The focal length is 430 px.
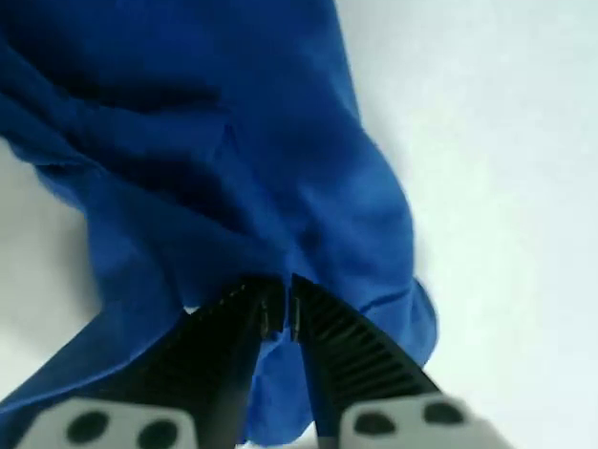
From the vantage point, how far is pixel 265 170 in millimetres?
151

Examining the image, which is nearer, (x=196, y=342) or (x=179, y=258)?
(x=196, y=342)

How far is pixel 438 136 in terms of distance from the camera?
186 millimetres

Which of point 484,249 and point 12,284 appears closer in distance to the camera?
point 12,284

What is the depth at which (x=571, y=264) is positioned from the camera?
0.749 feet

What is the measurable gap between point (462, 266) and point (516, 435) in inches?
4.94

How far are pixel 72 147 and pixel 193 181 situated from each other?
36 millimetres

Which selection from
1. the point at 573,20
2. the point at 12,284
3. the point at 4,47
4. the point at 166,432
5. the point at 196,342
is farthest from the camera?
the point at 573,20

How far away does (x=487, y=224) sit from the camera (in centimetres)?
20.6

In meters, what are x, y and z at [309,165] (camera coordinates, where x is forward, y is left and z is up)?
(0.149, -0.004, 0.020)

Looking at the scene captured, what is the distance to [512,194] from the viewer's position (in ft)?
0.673

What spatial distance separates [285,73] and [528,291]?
0.173 m

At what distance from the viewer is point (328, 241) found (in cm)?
15.6

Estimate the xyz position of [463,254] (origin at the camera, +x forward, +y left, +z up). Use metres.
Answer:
(0.208, -0.080, -0.015)

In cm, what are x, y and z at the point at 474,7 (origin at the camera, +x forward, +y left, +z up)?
(17.4, -7.1, 8.8)

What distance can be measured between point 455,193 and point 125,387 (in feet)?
0.526

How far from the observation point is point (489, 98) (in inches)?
7.37

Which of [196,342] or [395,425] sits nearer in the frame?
[395,425]

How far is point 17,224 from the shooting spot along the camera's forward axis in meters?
0.152

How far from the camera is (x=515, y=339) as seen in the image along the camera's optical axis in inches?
9.16

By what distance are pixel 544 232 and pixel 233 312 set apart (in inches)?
6.97

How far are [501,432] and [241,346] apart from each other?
222 mm

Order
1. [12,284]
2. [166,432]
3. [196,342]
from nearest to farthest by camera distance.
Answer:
1. [166,432]
2. [196,342]
3. [12,284]
